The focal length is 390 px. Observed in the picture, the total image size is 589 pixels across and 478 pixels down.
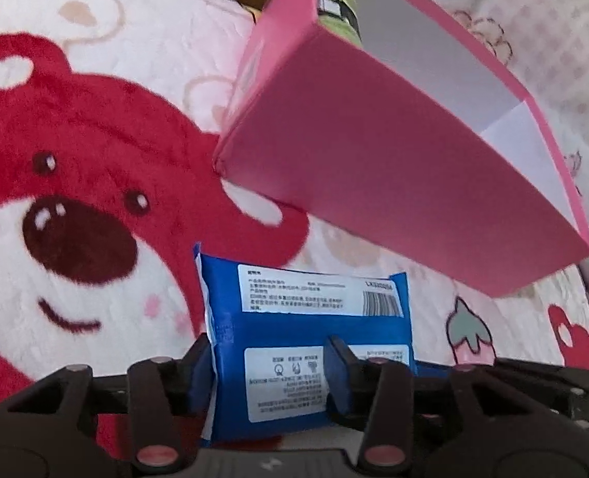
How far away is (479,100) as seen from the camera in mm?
372

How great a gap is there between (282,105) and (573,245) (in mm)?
235

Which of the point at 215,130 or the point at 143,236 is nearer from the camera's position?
the point at 143,236

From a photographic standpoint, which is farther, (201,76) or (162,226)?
(201,76)

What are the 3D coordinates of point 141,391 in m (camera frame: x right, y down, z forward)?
(-0.035, 0.035, 0.080)

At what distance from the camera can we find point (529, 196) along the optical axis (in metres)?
0.199

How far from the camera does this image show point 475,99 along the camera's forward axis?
14.59 inches

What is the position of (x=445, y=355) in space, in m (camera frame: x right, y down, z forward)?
(0.106, 0.080, 0.248)

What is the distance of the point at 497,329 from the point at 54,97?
1.204 ft

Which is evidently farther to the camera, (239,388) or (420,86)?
(420,86)

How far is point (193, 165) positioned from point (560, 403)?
223mm

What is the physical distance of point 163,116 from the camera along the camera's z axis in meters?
0.207

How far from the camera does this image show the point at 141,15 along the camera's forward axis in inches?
9.19

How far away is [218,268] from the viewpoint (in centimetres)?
14.9

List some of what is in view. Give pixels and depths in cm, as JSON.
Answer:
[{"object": "soft blue plastic packet", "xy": [306, 343], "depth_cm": 15.2}]

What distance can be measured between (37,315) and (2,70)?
14.8 centimetres

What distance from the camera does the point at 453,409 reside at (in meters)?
0.079

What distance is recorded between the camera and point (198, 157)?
0.209 metres
